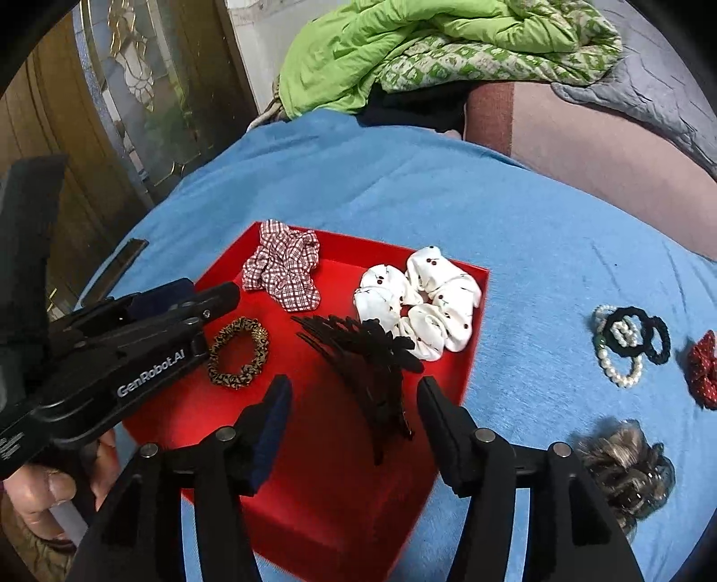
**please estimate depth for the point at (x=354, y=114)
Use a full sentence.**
The point at (x=354, y=114) appears at a camera distance of 0.514 m.

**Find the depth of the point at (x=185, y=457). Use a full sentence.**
Seen from the camera, the point at (x=185, y=457) lies at a depth of 0.062 m.

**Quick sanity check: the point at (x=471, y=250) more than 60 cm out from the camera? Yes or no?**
no

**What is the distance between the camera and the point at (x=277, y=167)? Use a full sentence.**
From where the picture was taken, the point at (x=277, y=167) is about 0.430 m away.

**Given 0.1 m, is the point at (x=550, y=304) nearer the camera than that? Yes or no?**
no

